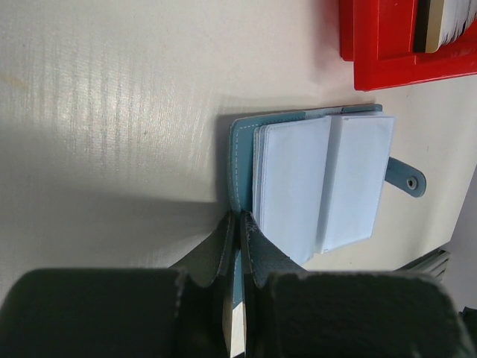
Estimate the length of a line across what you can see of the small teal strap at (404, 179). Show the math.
Actual size ≈ 1.7 cm
Edges: (400, 188), (411, 166)
Size in the image = √((411 - 400)² + (188 - 166)²) = 25 px
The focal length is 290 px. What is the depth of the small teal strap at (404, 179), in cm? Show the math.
Distance from the camera = focal length · actual size / size in the image = 290 · 1.7 / 25 = 19.7 cm
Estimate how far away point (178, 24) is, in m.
0.098
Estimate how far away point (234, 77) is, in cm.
11.7
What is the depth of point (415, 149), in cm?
26.0
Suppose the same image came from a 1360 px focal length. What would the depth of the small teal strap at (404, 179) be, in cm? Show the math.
Distance from the camera = focal length · actual size / size in the image = 1360 · 1.7 / 25 = 92.5 cm
